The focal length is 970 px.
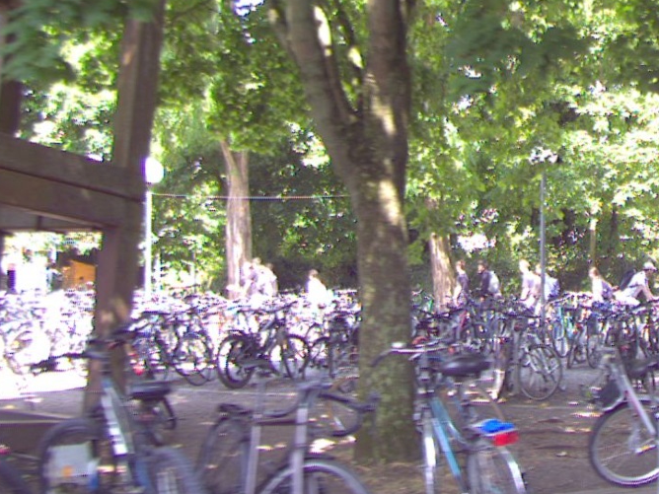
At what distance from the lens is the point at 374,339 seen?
7.41 meters

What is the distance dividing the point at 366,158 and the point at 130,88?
288 cm

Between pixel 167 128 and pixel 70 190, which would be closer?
pixel 70 190

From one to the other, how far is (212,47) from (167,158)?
66.7 ft

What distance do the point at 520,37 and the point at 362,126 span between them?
280cm

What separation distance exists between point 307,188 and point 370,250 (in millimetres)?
25173

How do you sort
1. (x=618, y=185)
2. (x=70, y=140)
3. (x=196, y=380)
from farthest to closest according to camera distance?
(x=70, y=140) → (x=618, y=185) → (x=196, y=380)

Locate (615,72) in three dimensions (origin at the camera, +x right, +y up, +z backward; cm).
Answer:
(238, 141, -788)

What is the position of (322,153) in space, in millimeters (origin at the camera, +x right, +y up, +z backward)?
(-33, 676, -7445)

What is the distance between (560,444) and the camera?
8119 mm

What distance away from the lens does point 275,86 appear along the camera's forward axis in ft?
40.9

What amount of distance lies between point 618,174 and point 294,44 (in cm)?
2156

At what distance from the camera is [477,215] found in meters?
40.3

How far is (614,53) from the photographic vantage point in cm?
792

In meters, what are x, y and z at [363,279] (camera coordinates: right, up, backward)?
(0.28, -0.24, -7.44)

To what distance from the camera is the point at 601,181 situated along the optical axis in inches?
1006

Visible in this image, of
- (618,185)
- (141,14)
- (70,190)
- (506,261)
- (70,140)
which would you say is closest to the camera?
(141,14)

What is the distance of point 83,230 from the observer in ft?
30.6

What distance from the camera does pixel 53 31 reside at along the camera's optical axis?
5095 millimetres

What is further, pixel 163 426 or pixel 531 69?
pixel 163 426

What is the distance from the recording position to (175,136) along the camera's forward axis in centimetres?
3204

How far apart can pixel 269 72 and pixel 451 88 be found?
7.72 m

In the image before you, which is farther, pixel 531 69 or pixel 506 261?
pixel 506 261
